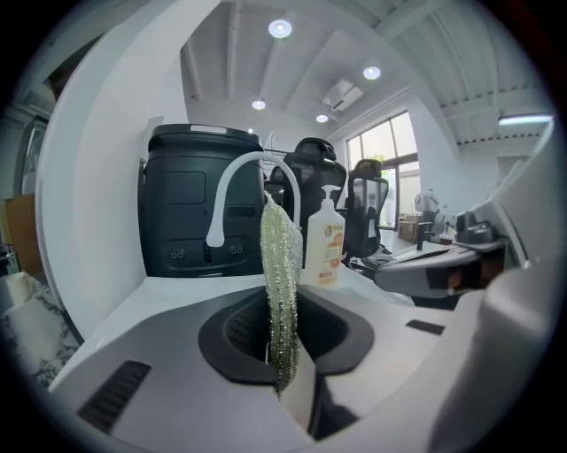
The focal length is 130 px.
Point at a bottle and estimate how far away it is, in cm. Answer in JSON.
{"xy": [325, 226], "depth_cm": 34.3}
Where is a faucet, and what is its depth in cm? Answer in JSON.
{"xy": [215, 236], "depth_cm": 20.0}
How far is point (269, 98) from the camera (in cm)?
427.4
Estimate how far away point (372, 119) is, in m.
3.827
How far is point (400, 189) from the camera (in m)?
3.682
